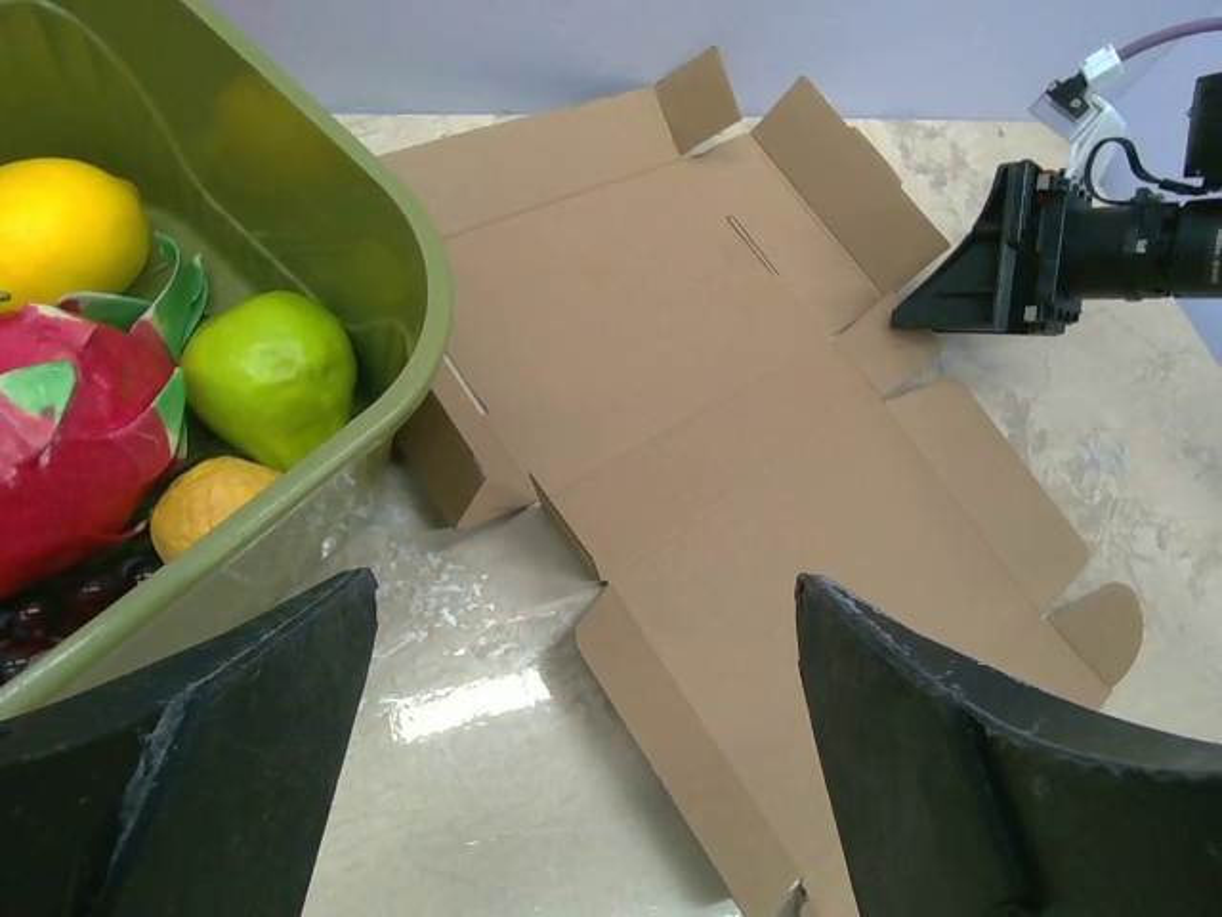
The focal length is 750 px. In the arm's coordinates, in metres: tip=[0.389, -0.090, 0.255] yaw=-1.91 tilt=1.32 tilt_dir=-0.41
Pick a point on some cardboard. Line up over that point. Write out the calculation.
Cardboard: pixel (680, 367)
Where the gripper would land: (459, 733)
Error right in the image ≈ 0.121 m
Error up in the image ≈ 0.230 m
Image right, in the arm's axes = (cos(yaw), sin(yaw)) = (cos(-1.91), sin(-1.91)) = (-0.333, -0.943)
Image up, in the arm's axes = (-sin(yaw), cos(yaw)) = (0.943, -0.333)
Move = error right × image right + error up × image up = 0.121 × (-0.333, -0.943) + 0.230 × (0.943, -0.333) = (0.177, -0.191) m
Goal = tip + move = (0.389, -0.090) + (0.177, -0.191) = (0.566, -0.281) m
Length of the move = √(0.177² + (-0.191)²) = 0.260 m
Lined up already (within 0.02 m)? 0.260 ≥ 0.02, so no
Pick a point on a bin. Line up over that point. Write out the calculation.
Bin: pixel (149, 90)
Where the gripper would land: (459, 733)
Error right in the image ≈ -0.169 m
Error up in the image ≈ 0.244 m
Image right, in the arm's axes = (cos(yaw), sin(yaw)) = (cos(-1.91), sin(-1.91)) = (-0.333, -0.943)
Image up, in the arm's axes = (-sin(yaw), cos(yaw)) = (0.943, -0.333)
Move = error right × image right + error up × image up = -0.169 × (-0.333, -0.943) + 0.244 × (0.943, -0.333) = (0.286, 0.078) m
Goal = tip + move = (0.389, -0.090) + (0.286, 0.078) = (0.675, -0.012) m
Length of the move = √(0.286² + 0.078²) = 0.296 m
Lined up already (within 0.02 m)? 0.296 ≥ 0.02, so no
